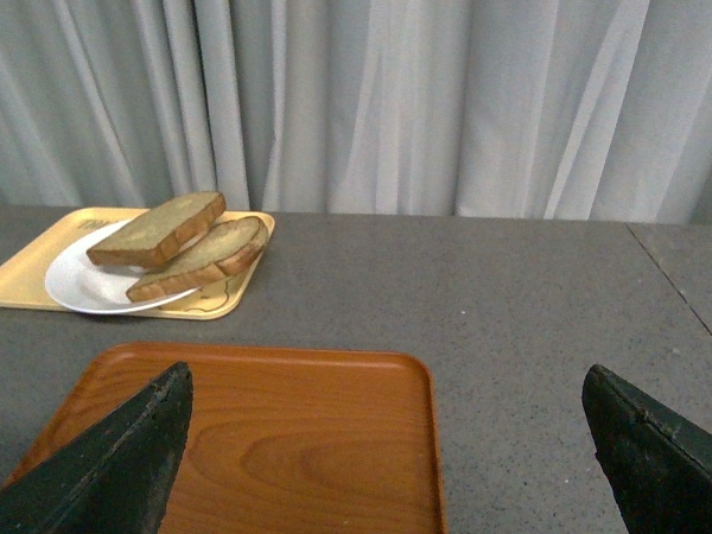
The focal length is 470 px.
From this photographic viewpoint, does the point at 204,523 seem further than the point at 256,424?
No

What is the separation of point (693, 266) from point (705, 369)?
0.649 feet

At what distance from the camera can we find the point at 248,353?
1.453ft

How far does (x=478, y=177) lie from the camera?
2.060ft

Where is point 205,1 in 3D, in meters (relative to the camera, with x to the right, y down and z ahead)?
(-0.173, -0.305, 0.539)

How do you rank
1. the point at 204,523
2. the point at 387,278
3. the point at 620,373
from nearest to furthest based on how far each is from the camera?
1. the point at 204,523
2. the point at 620,373
3. the point at 387,278

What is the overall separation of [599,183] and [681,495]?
0.638 metres

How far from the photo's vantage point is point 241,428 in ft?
1.223

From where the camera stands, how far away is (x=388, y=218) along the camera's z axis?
0.686m

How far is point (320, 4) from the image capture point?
0.549m

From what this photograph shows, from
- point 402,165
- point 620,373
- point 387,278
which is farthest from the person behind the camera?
point 402,165

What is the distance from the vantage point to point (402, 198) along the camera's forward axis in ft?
2.201

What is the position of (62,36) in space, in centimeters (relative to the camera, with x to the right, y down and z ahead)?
(-36.7, -28.8, 58.1)

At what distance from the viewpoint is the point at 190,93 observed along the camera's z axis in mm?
600

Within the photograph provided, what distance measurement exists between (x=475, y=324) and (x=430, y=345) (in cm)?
6.0

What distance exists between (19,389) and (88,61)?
1.358ft

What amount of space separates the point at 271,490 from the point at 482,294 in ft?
1.010

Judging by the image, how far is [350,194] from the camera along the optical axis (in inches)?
26.13

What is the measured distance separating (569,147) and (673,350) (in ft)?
0.884

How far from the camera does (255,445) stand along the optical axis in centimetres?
36.0

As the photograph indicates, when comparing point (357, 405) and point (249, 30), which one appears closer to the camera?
point (357, 405)

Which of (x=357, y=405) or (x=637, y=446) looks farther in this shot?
(x=357, y=405)

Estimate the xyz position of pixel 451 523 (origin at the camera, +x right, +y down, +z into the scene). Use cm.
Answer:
(6.4, 17.1, 31.2)
